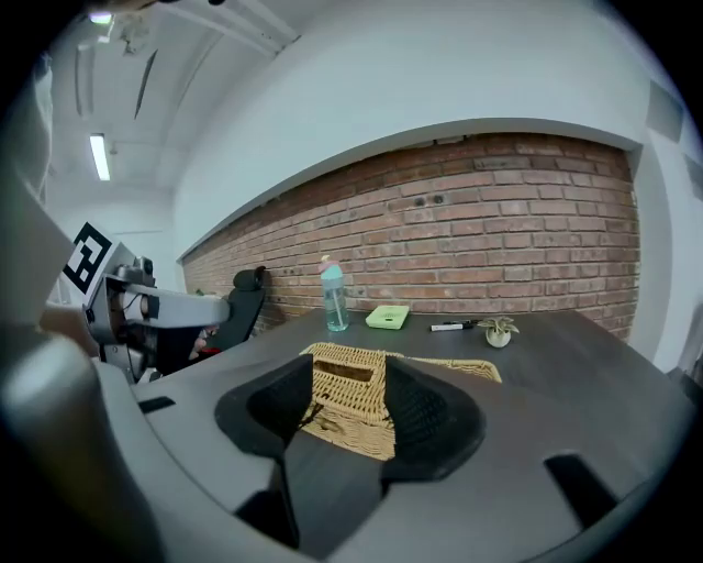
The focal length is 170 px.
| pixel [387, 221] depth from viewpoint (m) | 0.659 |
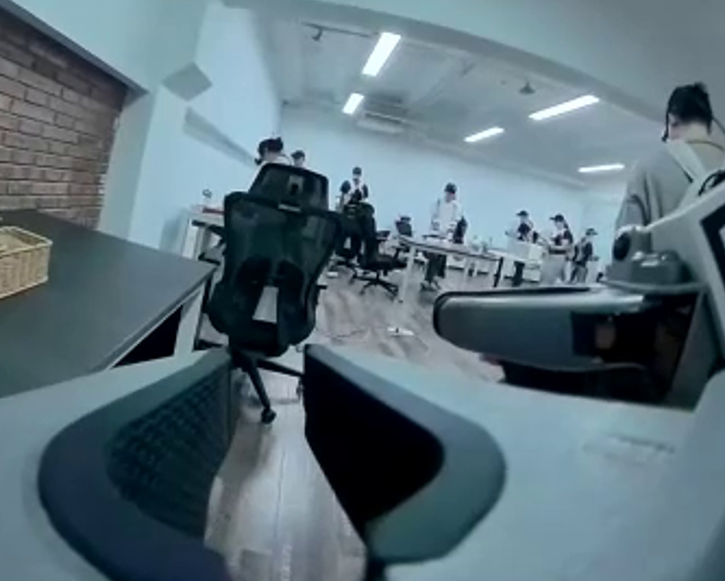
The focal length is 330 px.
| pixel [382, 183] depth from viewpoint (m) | 4.655 |
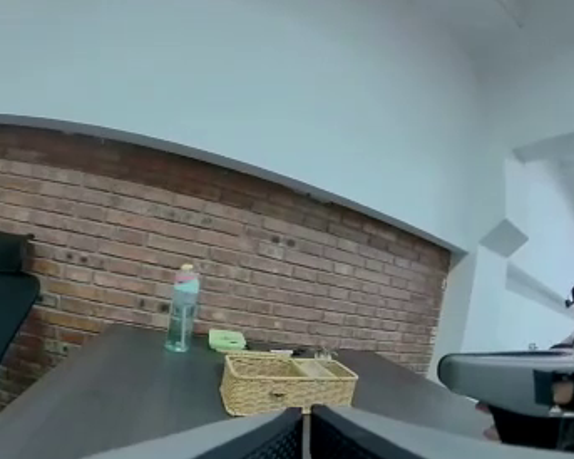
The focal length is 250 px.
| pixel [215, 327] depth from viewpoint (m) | 0.949 |
